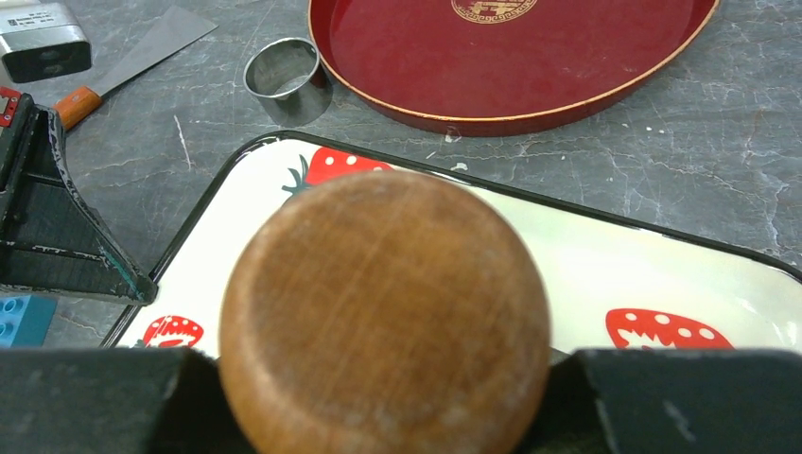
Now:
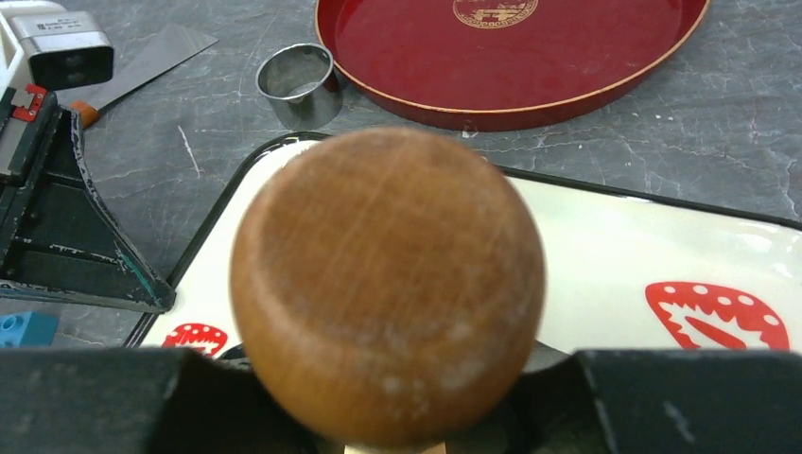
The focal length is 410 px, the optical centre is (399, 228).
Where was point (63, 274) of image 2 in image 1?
[49, 269]
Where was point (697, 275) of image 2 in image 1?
[662, 304]
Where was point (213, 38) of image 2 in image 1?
[213, 23]
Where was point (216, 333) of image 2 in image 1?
[193, 327]
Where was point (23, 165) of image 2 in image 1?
[2, 170]
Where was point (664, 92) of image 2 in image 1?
[659, 101]
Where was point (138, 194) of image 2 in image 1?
[133, 184]
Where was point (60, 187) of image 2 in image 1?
[43, 187]
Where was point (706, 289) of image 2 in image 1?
[668, 319]
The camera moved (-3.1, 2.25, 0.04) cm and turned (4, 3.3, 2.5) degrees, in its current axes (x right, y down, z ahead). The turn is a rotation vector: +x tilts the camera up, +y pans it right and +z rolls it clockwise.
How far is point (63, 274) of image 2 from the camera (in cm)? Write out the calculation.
Match in image 1: (49, 269)
Lens distortion: small
Corrected for the turn = (49, 269) rotated by (-4, -3.3, -2.5) degrees = (5, 318)
Disparity in x = 5 − 63 = -58 px
Pixels from centre = 5 − 399 = -394 px
Depth = (focal length × move right − pixels from centre × move ahead) / disparity = (410 × (-3.1) − (-394) × 0.04) / (-58) = (-1271 − (-15.76)) / (-58) = -1255.24 / (-58) = 21.6 cm
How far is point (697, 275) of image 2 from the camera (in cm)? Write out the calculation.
Match in image 1: (662, 304)
Lens distortion: small
Corrected for the turn = (662, 304) rotated by (-4, -3.3, -2.5) degrees = (637, 320)
Disparity in x = 637 − 697 = -60 px
Pixels from centre = 637 − 399 = 238 px
Depth = (focal length × move right − pixels from centre × move ahead) / disparity = (410 × (-3.1) − 238 × 0.04) / (-60) = (-1271 − 9.52) / (-60) = -1280.52 / (-60) = 21.3 cm
